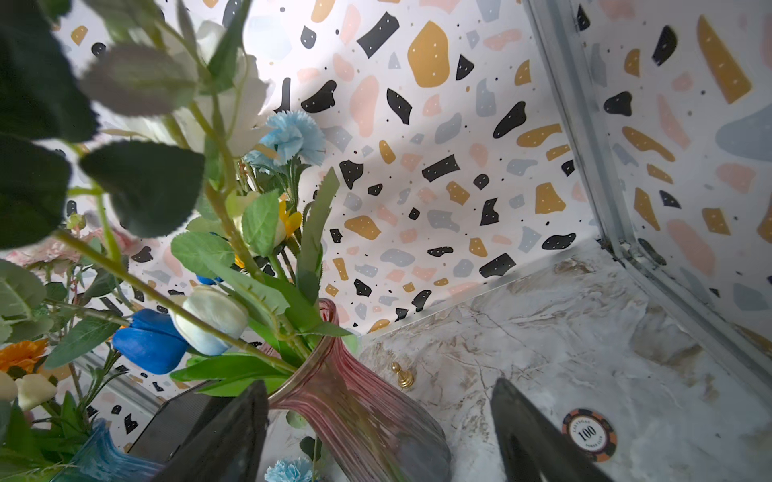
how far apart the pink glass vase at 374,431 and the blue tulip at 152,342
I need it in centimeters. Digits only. 18.0
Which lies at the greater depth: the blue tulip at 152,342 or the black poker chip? black poker chip
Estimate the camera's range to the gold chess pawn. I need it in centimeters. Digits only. 40.3
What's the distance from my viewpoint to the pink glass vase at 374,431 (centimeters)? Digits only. 23.5
